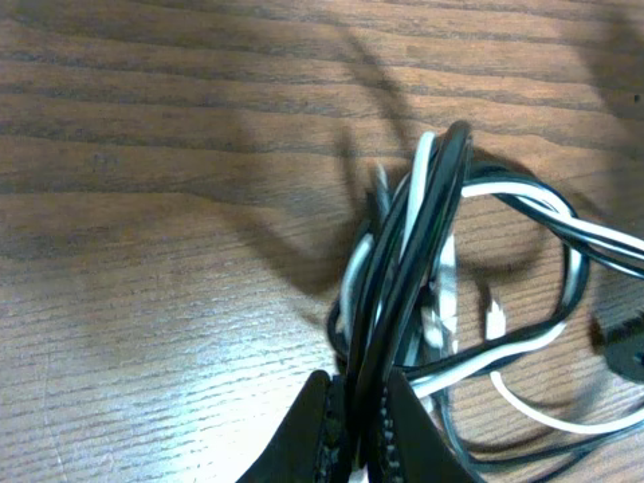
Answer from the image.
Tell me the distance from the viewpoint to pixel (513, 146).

186 millimetres

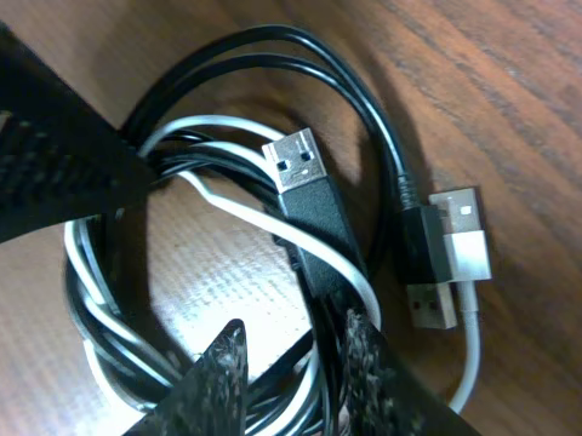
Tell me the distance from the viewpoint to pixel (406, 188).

114 millimetres

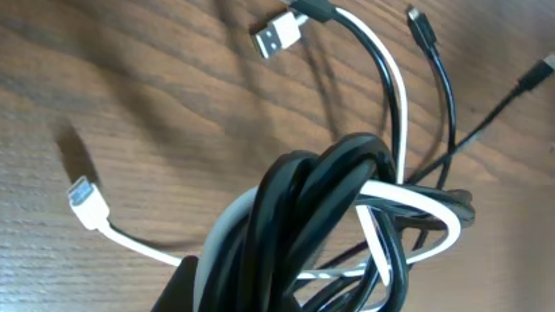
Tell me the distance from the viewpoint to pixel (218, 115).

198 millimetres

